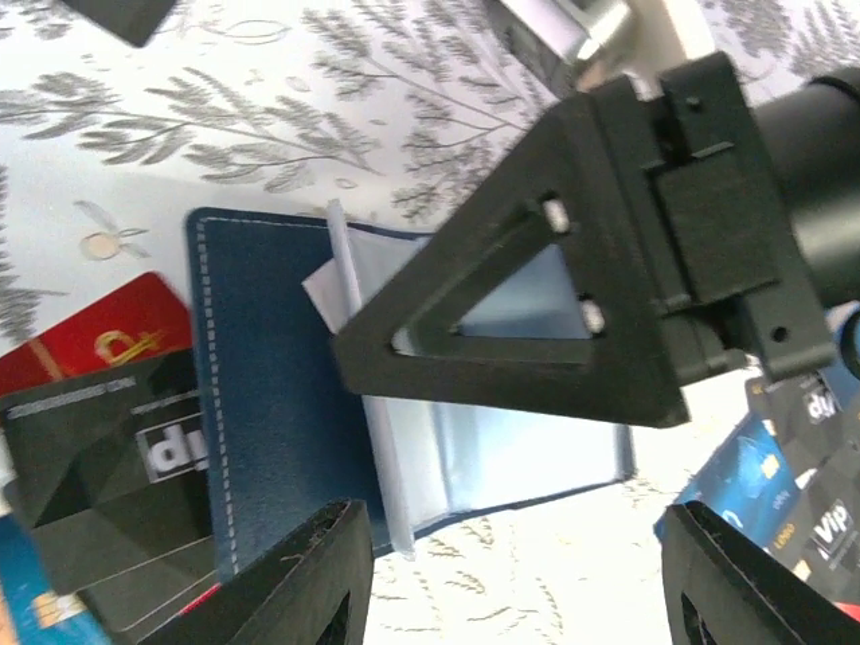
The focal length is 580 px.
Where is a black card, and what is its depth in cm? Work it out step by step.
Location: (101, 429)
Edges: (90, 375), (140, 565)
Span in the image = sqrt((140 - 90)^2 + (565 - 375)^2) = 196 px
Physical span: about 5.4 cm
Distance from the camera = focal length * physical span / span in the image = 580 * 5.4 / 196 = 16.0 cm
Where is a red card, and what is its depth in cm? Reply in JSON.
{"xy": [132, 325], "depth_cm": 16.5}
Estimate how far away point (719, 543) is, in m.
0.074
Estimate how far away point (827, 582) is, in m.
0.292
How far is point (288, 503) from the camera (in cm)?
14.8
